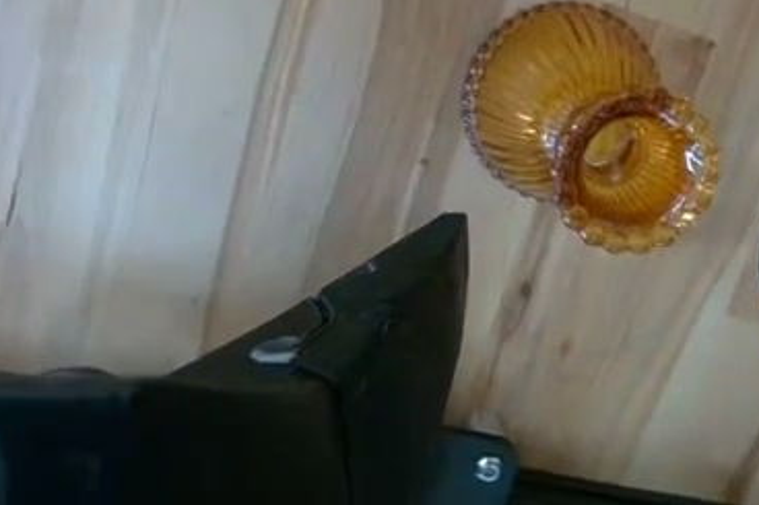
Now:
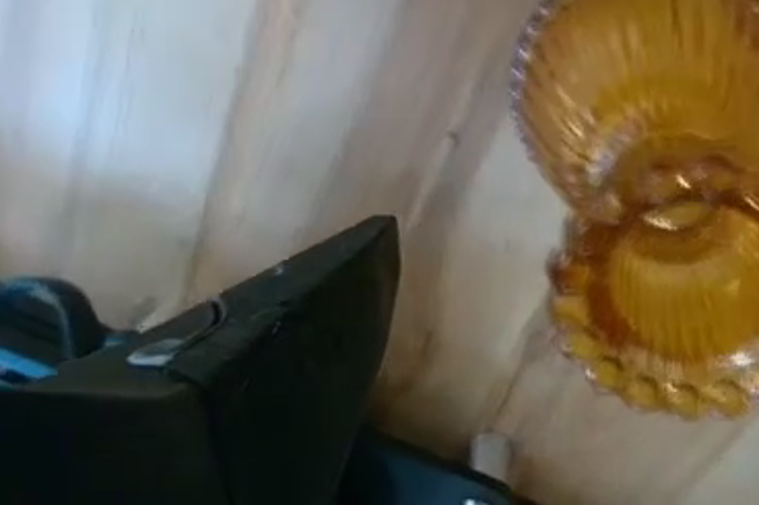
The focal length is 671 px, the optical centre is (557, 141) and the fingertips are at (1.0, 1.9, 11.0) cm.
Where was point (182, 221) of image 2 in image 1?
[196, 279]
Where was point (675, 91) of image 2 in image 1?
[587, 86]
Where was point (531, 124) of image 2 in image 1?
[487, 137]
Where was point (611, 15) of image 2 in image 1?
[534, 48]
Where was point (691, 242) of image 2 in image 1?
[621, 171]
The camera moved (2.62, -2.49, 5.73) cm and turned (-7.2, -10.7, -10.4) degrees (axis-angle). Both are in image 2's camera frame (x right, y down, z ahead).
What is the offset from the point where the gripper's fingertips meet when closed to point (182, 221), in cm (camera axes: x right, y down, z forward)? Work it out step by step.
In image 1: (196, 279)
Lens distortion: small
Corrected for the turn = (196, 279) rotated by (7.2, 10.7, 10.4) degrees = (337, 136)
Shift in x = 337 - 182 = 155 px
Pixels from centre = 337 - 557 = -220 px
Depth = (focal length · move right - pixels from centre · move ahead) / shift = (671 · 2.62 - (-220) · 5.73) / 155 = (1758.02 - (-1260.6)) / 155 = 3018.62 / 155 = 19.5 cm
Right of the camera = (x - centre x) · depth / focal length = (182 - 557) · 19.5 / 671 = -10.9 cm
Down from the camera = (y - centre y) · depth / focal length = (221 - 141) · 19.5 / 671 = 2.3 cm
From the fingertips = (right, down, depth) - fingertips = (-10.9, 2.3, 19.5) - (1.0, 1.9, 11.0) = (-11.9, 0.4, 8.5) cm
Between the fingers? no
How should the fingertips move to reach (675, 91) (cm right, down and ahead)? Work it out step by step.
In image 1: (587, 86)
Lens distortion: small
Corrected for the turn = (587, 86) rotated by (7.2, 10.7, 10.4) degrees = (734, 16)
Shift in y = 16 - 91 = -75 px
Pixels from centre = 16 - 141 = -125 px
Depth = (focal length · move down - pixels from centre · move ahead) / shift = (671 · (-2.49) - (-125) · 5.73) / (-75) = (-1670.79 - (-716.25)) / (-75) = -954.54 / (-75) = 12.7 cm
Right of the camera = (x - centre x) · depth / focal length = (675 - 557) · 12.7 / 671 = 2.2 cm
Down from the camera = (y - centre y) · depth / focal length = (91 - 141) · 12.7 / 671 = -0.9 cm
From the fingertips = (right, down, depth) - fingertips = (2.2, -0.9, 12.7) - (1.0, 1.9, 11.0) = (1.2, -2.8, 1.7) cm
Between the fingers? no
